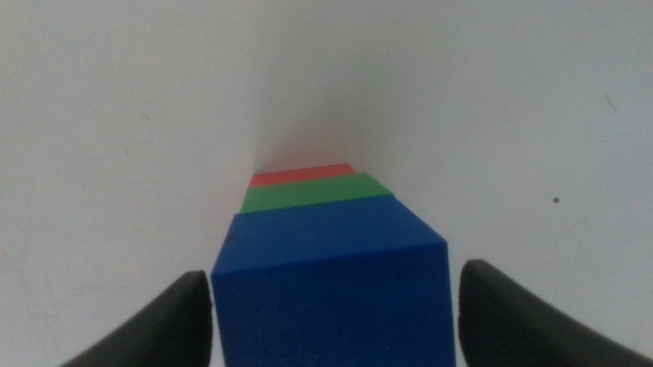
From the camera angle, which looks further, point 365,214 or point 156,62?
point 156,62

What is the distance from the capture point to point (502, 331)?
0.314ft

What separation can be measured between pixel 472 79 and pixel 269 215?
5.09 inches

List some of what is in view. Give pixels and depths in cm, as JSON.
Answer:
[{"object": "blue cube", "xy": [332, 285], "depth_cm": 12.7}]

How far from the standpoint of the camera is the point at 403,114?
9.20 inches

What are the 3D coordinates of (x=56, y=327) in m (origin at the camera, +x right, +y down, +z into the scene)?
(-0.131, 0.070, 0.225)

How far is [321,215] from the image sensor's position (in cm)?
17.7

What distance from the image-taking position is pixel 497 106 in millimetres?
239

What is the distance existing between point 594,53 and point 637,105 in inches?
1.52

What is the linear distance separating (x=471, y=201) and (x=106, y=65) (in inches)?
7.50

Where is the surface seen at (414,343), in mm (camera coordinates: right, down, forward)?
(25, 46, 133)

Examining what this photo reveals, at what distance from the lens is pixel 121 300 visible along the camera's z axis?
229 millimetres

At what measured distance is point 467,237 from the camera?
0.809 ft

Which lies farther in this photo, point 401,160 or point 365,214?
point 401,160

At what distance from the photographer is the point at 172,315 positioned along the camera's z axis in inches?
3.68

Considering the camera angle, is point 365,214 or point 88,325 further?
point 88,325

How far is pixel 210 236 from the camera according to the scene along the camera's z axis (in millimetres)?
230

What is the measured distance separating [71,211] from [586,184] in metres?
0.263
